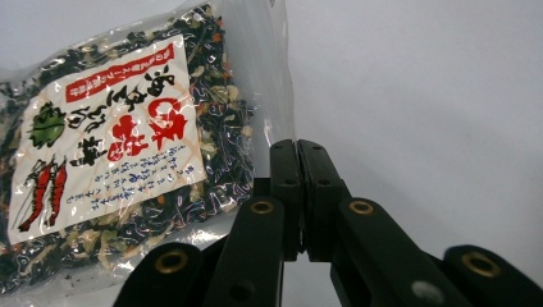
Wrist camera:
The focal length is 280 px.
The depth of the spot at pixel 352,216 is 7 centimetres.
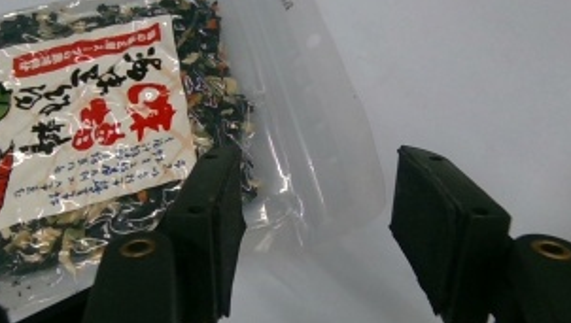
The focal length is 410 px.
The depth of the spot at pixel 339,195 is 19 centimetres.
